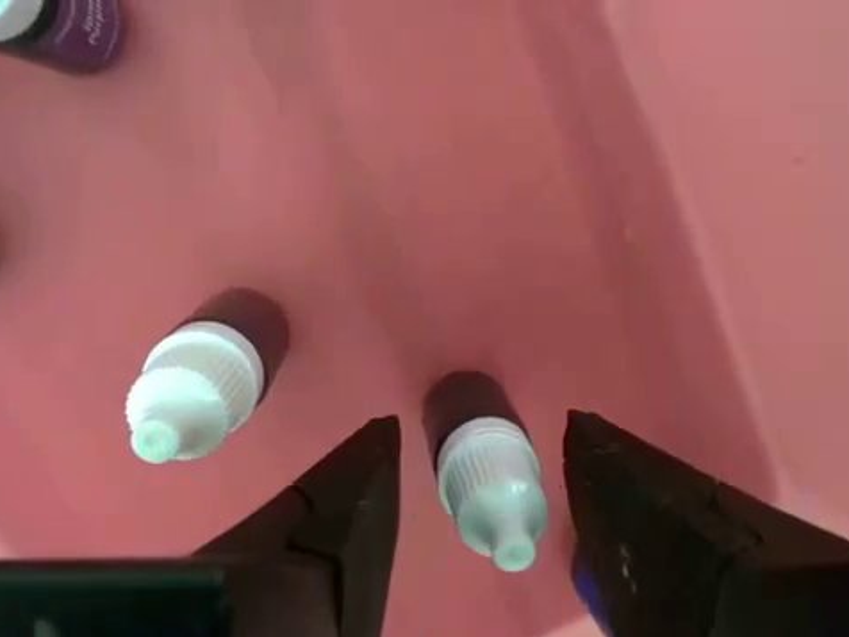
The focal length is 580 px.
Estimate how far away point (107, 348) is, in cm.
12.1
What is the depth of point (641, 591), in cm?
7.5
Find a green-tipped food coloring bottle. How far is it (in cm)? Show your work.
Position in the image: (486, 482)
Opposite edges: (439, 483), (537, 459)
Size in pixels = sqrt((537 - 439)^2 + (483 - 459)^2) = 101 px
True size ≈ 1.6 cm
Depth = focal length * true size / size in pixels = 580 * 1.6 / 101 = 9.2 cm
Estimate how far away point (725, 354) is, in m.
0.128
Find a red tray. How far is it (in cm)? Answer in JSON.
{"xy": [776, 213], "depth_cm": 11.9}
